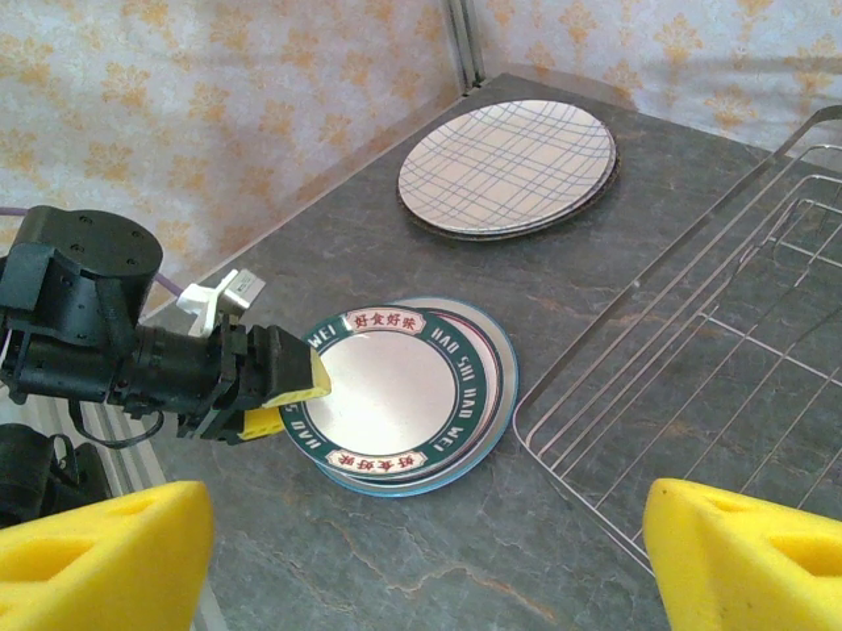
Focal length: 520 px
required lateral move for the round green-bordered white plates located at (401, 393)	Left
the round green-bordered white plates located at (401, 393) offset from the jaw tips along pointing direction	12.4 in
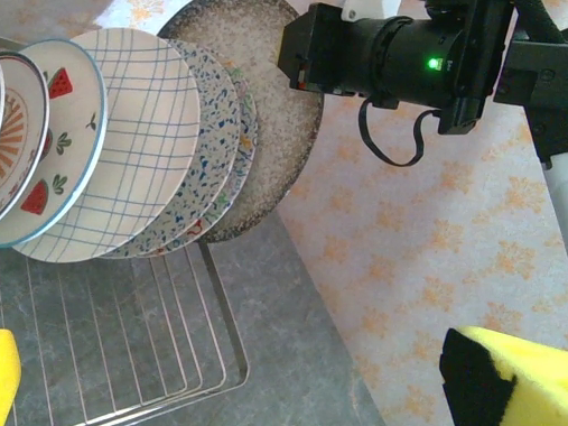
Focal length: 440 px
required lateral move for the large brown speckled plate located at (255, 56)	Right
the watermelon plate located at (62, 157) offset from the jaw tips along pointing direction	11.7 in
